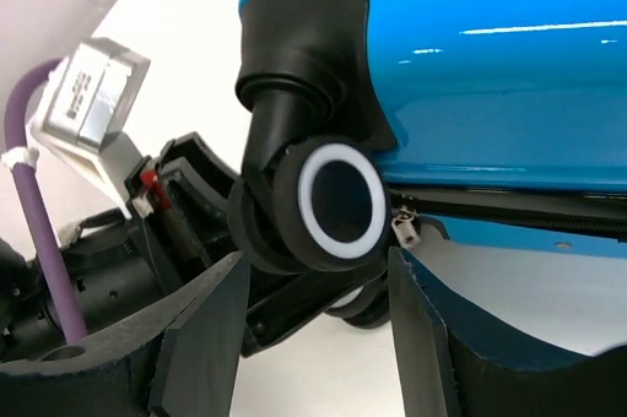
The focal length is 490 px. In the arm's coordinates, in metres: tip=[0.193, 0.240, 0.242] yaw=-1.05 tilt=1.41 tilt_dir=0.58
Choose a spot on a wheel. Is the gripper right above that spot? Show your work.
Wheel: pixel (330, 200)
Spot straight below the gripper: (446, 377)
Gap right in the picture ≈ -0.006 m
Gap up in the picture ≈ 0.037 m
Picture right, in the arm's axes = (cos(yaw), sin(yaw)) = (cos(-1.05), sin(-1.05)) = (0.498, -0.867)
Picture up, in the arm's axes = (-sin(yaw), cos(yaw)) = (0.867, 0.498)
Move = gap right * picture right + gap up * picture up = -0.006 * (0.498, -0.867) + 0.037 * (0.867, 0.498) = (0.029, 0.024) m
Goal = tip + move = (0.193, 0.240) + (0.029, 0.024) = (0.222, 0.264) m
Distance to move = sqrt(0.029^2 + 0.024^2) = 0.038 m
Lined up (within 0.02 m)? 0.038 >= 0.02, so no
